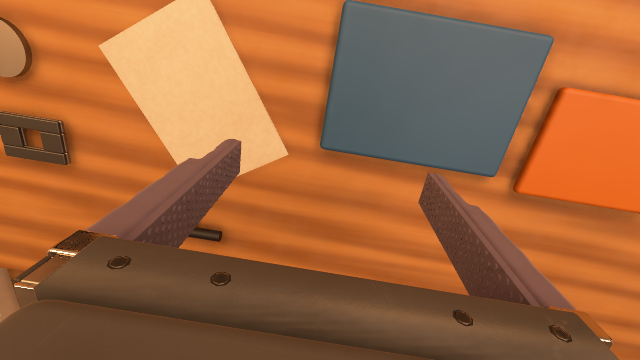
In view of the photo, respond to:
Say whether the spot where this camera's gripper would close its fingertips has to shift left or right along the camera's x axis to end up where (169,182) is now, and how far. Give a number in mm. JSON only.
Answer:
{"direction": "left", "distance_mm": 75}

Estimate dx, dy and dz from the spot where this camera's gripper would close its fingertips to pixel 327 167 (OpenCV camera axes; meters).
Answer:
(0.001, -0.011, 0.173)

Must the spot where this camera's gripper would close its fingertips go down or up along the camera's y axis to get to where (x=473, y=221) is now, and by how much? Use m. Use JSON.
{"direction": "down", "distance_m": 0.026}

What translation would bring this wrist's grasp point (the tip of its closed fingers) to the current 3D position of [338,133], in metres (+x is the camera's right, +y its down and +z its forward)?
(0.013, -0.049, 0.141)

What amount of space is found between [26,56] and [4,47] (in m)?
0.023

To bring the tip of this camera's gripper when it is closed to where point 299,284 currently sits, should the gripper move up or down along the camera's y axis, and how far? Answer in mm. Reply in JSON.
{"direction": "down", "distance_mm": 31}

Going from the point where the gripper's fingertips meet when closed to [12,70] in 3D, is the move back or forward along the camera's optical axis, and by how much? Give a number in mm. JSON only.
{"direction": "forward", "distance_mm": 134}

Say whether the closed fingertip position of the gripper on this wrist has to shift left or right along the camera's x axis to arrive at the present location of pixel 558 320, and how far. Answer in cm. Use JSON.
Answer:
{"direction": "right", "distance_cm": 5.2}

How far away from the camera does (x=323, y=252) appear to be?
434mm

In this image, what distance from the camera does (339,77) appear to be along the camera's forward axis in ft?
1.063

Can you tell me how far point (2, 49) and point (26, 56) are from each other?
2.5 cm

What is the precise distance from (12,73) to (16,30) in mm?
49

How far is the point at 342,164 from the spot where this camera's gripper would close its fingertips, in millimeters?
172

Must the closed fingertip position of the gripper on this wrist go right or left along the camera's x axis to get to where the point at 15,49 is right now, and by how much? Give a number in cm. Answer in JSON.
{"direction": "left", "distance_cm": 35.0}

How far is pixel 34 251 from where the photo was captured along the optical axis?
0.457m

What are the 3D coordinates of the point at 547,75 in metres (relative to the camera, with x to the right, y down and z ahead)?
(0.251, -0.115, 0.327)

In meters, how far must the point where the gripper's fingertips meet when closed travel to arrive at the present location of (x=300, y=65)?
0.179

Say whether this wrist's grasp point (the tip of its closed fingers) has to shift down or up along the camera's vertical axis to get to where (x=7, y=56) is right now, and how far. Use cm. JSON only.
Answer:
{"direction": "up", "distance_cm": 13.5}

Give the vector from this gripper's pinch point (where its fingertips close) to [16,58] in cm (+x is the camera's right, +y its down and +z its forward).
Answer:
(-35.3, -13.3, 12.9)

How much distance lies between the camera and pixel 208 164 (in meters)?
0.157
